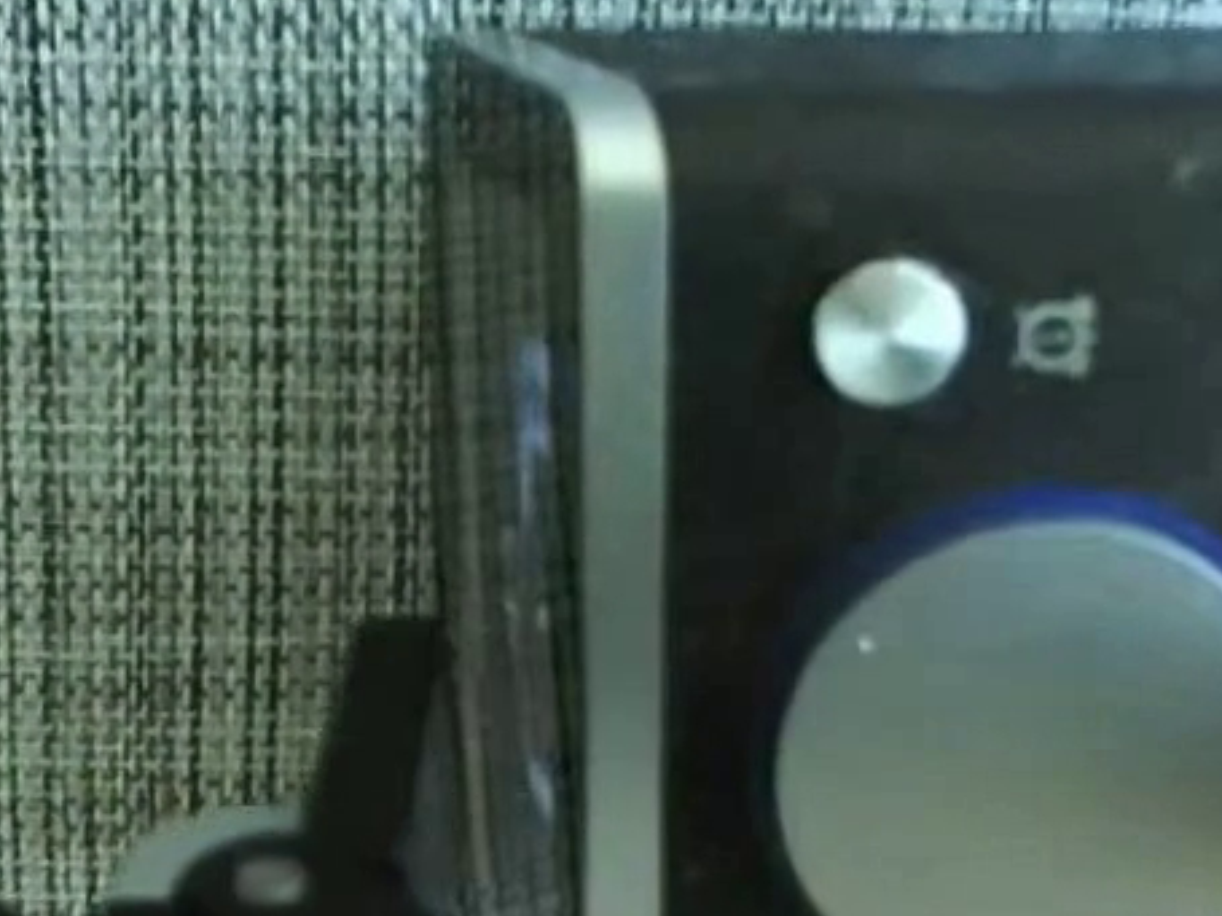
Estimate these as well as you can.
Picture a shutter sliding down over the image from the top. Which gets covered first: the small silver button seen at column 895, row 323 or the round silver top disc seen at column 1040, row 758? the small silver button
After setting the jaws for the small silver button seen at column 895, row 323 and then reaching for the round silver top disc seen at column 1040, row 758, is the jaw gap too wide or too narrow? too narrow
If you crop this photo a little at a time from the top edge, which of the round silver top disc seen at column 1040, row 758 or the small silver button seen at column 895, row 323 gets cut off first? the small silver button
